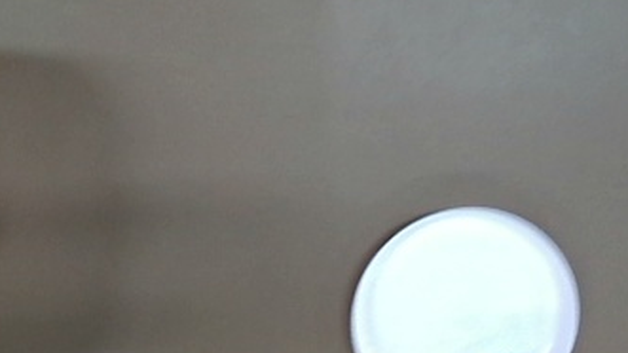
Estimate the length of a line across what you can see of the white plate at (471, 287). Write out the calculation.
Physical size ≈ 18.8 cm
Opposite edges: (351, 317), (577, 317)
Size in pixels = 577 − 351 = 226 px
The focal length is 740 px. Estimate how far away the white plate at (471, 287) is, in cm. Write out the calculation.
Depth = focal length × physical size / size in pixels = 740 × 18.8 / 226 = 61.6 cm
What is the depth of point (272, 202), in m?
0.601
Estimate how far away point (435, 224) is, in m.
0.597
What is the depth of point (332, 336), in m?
0.620
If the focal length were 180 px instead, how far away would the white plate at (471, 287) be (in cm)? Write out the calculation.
Depth = focal length × physical size / size in pixels = 180 × 18.8 / 226 = 15.0 cm
